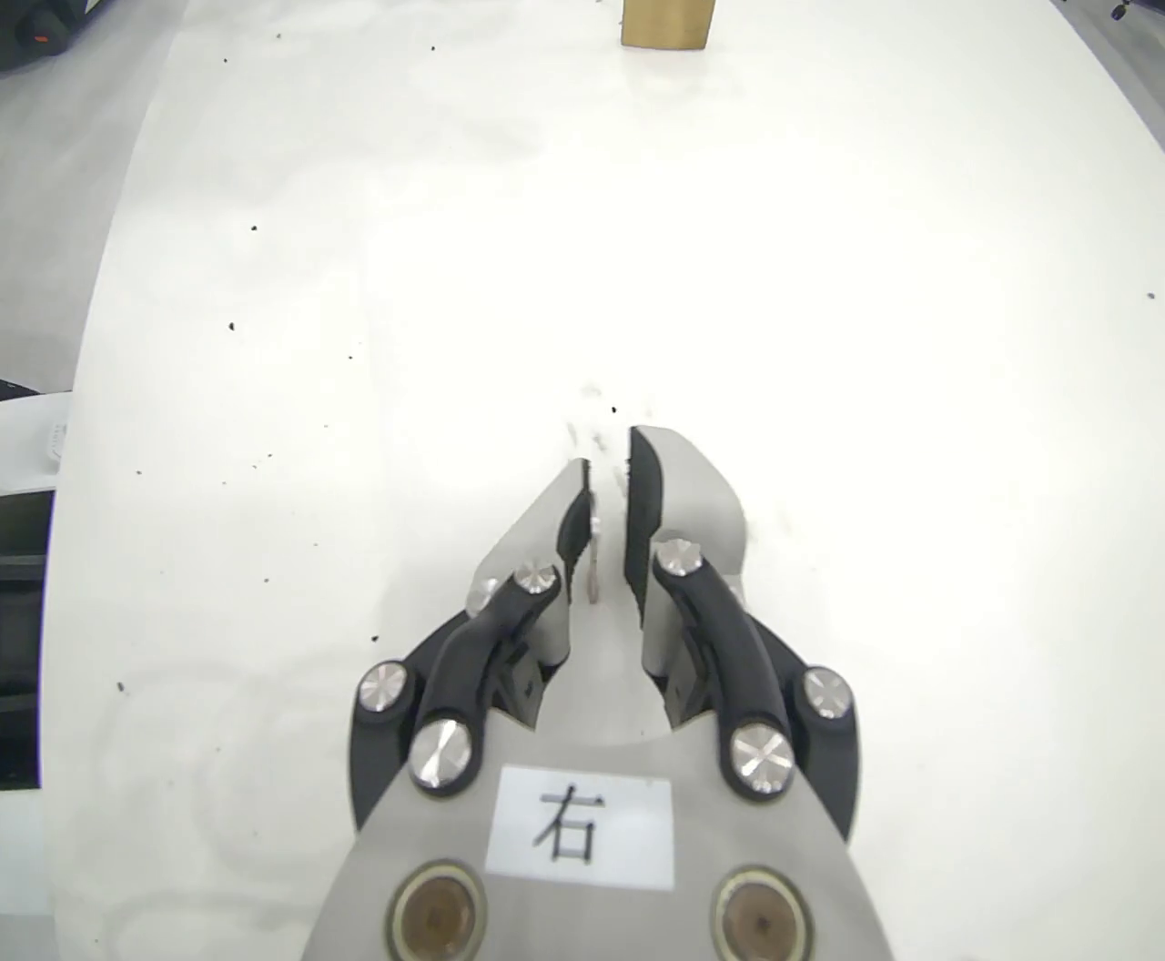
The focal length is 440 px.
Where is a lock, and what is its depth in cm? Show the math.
Location: (665, 23)
Opposite edges: (622, 25), (710, 25)
Apparent span = 710 - 622 = 88 px
Real span: about 4.2 cm
Distance = focal length * real span / apparent span = 440 * 4.2 / 88 = 21.0 cm
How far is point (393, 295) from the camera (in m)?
0.165
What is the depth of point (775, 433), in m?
0.153
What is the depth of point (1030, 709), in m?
0.130
